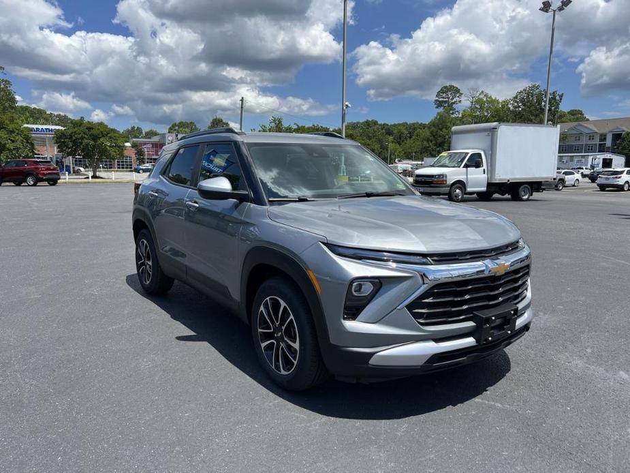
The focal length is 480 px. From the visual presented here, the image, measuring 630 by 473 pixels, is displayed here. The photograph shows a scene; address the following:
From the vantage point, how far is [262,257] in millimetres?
3289

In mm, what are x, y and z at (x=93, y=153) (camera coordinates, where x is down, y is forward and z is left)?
(-8682, 50156, 23224)

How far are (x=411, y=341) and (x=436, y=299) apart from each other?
280mm

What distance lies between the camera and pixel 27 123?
254 feet

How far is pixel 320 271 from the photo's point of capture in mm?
2791

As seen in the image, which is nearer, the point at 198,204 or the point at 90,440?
the point at 90,440

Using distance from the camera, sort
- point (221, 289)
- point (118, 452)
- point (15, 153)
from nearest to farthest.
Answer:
point (118, 452)
point (221, 289)
point (15, 153)

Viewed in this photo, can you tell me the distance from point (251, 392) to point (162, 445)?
75cm

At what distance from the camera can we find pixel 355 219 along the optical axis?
122 inches

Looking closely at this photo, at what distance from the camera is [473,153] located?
20.7 metres

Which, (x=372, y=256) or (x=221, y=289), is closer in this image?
(x=372, y=256)

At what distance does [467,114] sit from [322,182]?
237 feet

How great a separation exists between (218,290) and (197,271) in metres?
0.44

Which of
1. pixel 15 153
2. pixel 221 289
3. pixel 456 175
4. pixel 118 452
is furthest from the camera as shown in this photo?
pixel 15 153

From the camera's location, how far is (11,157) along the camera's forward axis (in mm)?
42750

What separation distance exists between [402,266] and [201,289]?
2324mm

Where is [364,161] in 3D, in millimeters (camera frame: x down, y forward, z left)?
(-715, 4586, -477)

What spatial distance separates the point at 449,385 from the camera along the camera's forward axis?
3.41 metres

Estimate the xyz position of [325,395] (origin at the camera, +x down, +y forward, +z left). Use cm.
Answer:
(109, 327, -7)

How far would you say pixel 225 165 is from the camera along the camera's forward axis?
4145 mm

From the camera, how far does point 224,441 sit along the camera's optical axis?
2717mm

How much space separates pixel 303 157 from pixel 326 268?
5.34 feet
